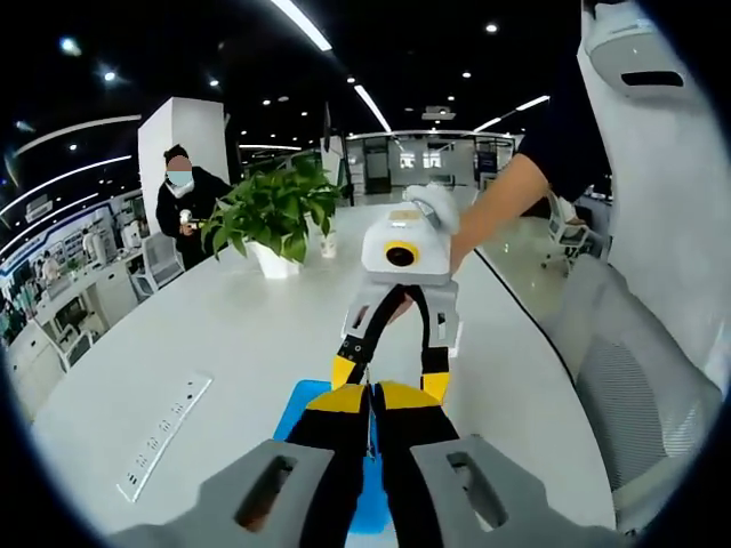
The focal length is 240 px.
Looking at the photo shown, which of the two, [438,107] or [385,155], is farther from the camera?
[385,155]

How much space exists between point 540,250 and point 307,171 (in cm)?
346.6

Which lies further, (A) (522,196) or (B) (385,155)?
(B) (385,155)

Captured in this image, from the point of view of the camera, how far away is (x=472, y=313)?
442mm

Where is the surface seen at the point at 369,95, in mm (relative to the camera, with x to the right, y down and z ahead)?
(-20, -3389, 3637)

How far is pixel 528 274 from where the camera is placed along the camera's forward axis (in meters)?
2.273

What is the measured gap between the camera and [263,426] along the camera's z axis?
0.248m

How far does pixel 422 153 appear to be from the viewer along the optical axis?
208.21 inches

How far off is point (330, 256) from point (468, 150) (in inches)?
233.78

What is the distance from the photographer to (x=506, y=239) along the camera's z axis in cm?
335.8

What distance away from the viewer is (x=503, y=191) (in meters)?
0.260

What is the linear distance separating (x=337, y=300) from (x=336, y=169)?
1573 mm

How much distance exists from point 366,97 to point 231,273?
14.671 ft

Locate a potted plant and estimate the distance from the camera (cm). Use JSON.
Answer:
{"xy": [274, 218], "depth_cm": 55.5}

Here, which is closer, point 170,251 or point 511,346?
point 511,346

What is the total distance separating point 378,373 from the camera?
0.334 m

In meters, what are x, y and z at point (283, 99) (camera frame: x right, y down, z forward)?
(-1.521, -3.077, 3.219)

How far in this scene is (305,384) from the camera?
0.261 meters
